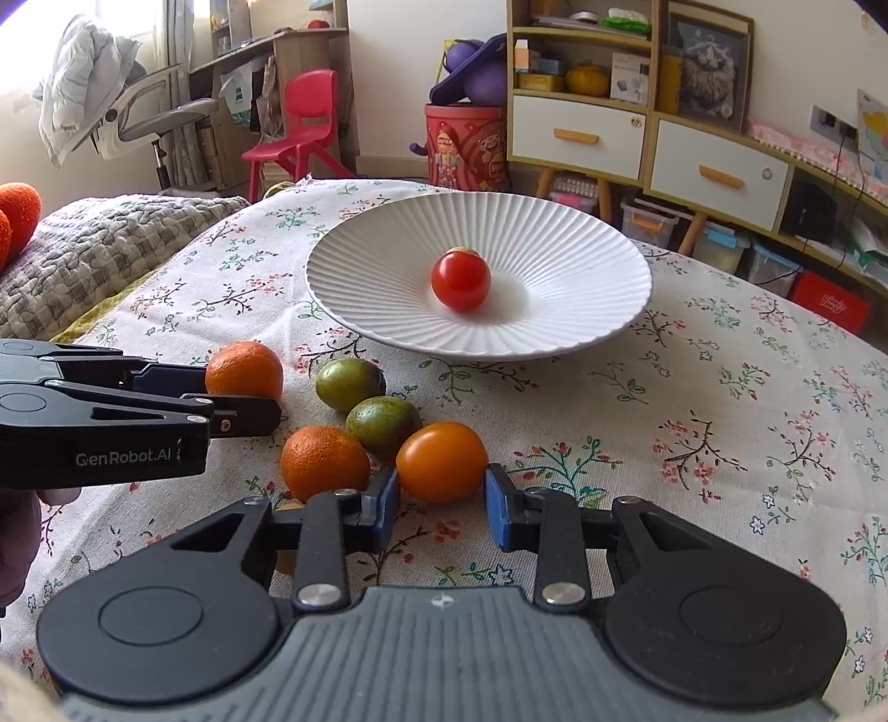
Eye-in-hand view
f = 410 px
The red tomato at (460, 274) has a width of 0.04 m.
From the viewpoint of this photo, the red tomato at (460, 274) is 0.23 m away.
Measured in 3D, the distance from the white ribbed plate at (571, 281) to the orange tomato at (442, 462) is 0.16 m.
